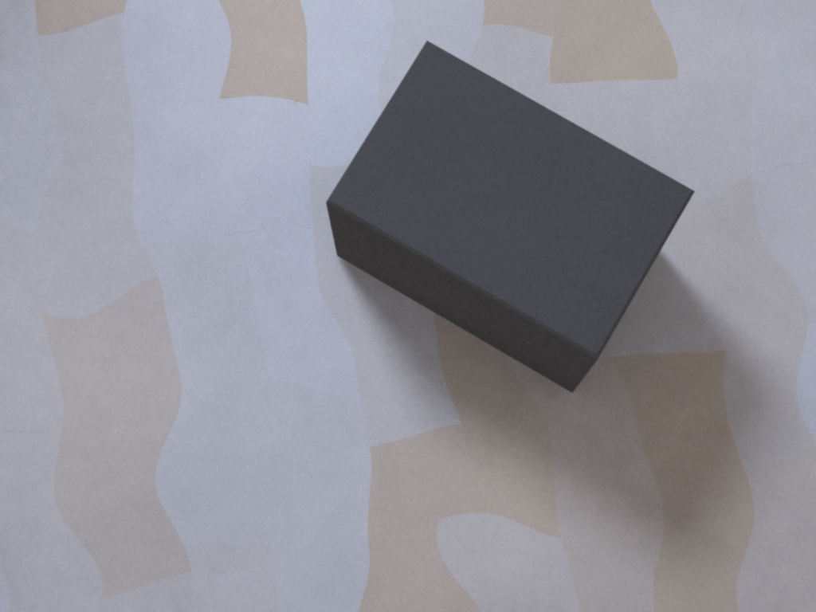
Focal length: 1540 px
**Question:** The spot at (457, 21) or the spot at (553, 183): which one is nearer the camera?
**Answer:** the spot at (553, 183)

**Question:** Estimate the depth separation of the spot at (342, 383) relative to the spot at (572, 318). I need it in centimetres. No need to be exact.
**Answer:** 6cm

**Question:** How far into the scene is the box at (502, 216), counting from the camera, in centimetres? No need to be exact.
**Answer:** 37cm

**Question:** How far into the scene is the spot at (96, 601), counting from the camera, in centimetres? No need to be exact.
**Answer:** 41cm

**Question:** Is the separation between the spot at (634, 206) and the camera under 20cm?
**Answer:** nope

